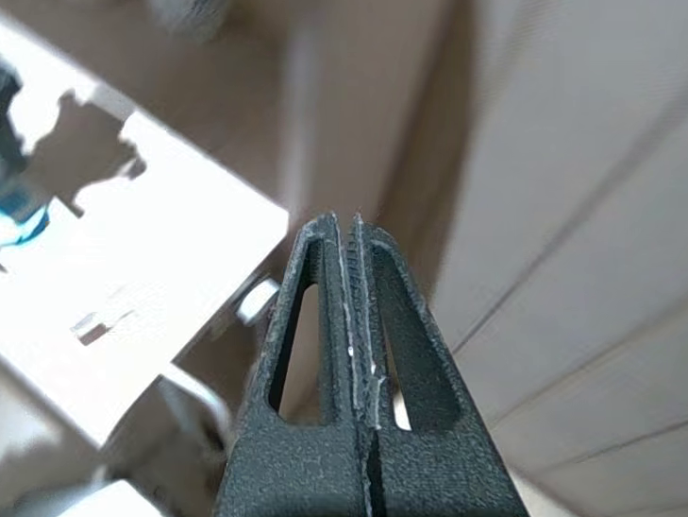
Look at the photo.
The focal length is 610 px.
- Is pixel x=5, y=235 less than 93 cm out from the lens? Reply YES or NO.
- YES.
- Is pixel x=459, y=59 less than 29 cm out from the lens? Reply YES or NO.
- NO.
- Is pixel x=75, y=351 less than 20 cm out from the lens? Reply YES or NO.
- NO.
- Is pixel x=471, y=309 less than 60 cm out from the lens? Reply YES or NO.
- NO.
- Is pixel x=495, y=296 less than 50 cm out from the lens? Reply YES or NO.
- NO.
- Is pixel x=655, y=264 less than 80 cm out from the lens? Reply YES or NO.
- YES.
